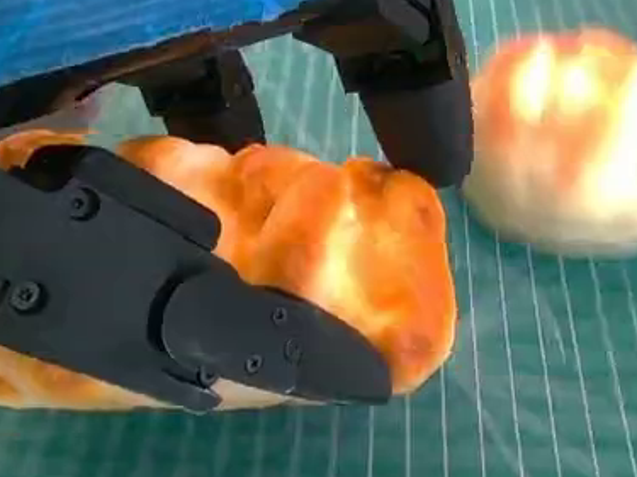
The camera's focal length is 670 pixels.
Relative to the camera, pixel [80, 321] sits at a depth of 0.084 m.
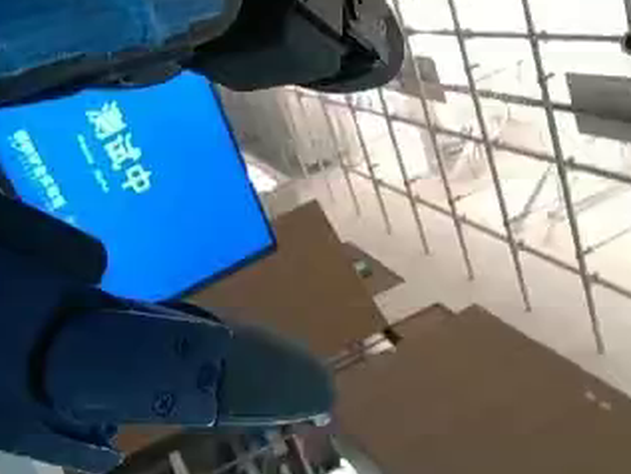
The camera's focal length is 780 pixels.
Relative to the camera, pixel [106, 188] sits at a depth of 1.149 m.
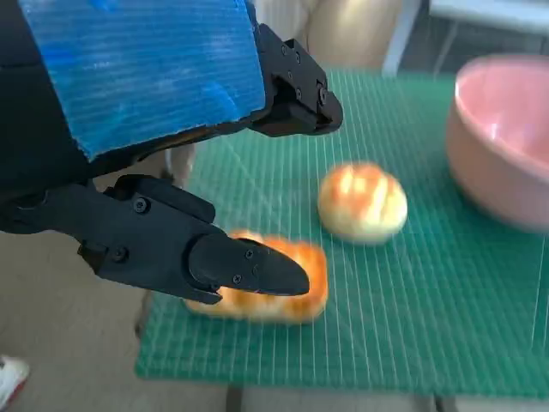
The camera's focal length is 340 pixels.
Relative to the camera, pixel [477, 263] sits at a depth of 0.301 m.
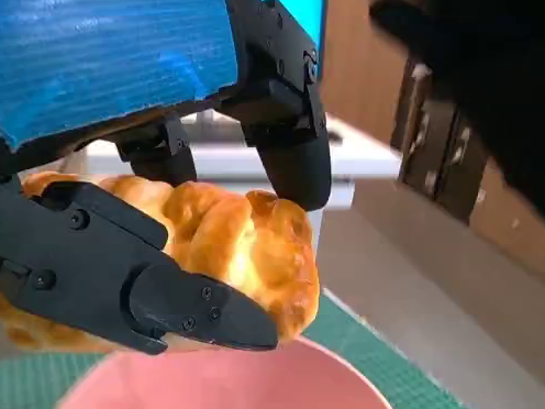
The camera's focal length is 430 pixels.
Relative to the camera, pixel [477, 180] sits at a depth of 2.819 m.
